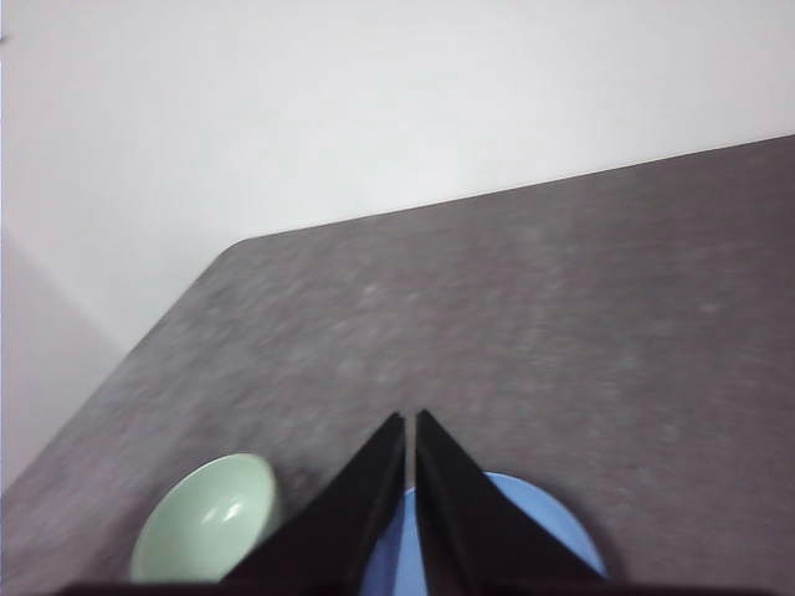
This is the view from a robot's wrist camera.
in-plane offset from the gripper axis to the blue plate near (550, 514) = 0.100 m to the right, 0.213 m down
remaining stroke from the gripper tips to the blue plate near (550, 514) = 0.207 m
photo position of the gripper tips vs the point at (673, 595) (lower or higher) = higher
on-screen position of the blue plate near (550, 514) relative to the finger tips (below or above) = below
